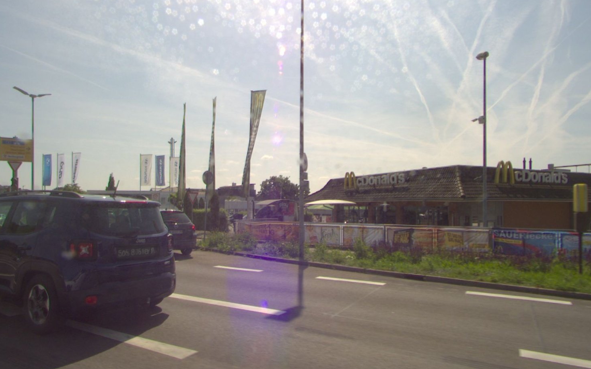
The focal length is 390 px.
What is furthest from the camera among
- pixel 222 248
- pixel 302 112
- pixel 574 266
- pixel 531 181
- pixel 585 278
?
pixel 531 181

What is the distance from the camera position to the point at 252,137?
25429 mm

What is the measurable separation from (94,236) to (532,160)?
128ft

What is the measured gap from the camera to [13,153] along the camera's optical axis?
25318 millimetres

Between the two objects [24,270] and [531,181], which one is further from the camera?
[531,181]

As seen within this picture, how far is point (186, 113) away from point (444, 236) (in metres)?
19.5

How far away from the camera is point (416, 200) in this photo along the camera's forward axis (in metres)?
22.0

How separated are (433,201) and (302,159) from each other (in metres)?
11.0

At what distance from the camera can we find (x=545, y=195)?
22619mm

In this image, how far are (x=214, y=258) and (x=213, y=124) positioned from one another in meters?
16.4

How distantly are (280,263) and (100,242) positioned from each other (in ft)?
25.0

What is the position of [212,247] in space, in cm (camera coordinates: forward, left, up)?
(1468, 315, -228)

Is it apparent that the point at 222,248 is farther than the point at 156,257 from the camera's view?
Yes

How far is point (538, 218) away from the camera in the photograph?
2525 centimetres

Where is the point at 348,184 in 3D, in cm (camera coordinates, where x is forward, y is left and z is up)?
(2949, -385, 1)

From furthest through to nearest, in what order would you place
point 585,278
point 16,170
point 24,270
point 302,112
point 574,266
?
point 16,170 → point 302,112 → point 574,266 → point 585,278 → point 24,270

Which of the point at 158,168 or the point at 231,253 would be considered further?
the point at 158,168

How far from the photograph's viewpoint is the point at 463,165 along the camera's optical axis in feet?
72.6

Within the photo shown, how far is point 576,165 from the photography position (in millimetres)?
35433

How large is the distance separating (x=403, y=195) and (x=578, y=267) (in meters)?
14.0

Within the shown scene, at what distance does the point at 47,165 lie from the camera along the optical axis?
4541 centimetres

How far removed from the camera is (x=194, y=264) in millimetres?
10441

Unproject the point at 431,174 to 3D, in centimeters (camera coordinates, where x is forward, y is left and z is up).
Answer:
(2338, -774, 53)
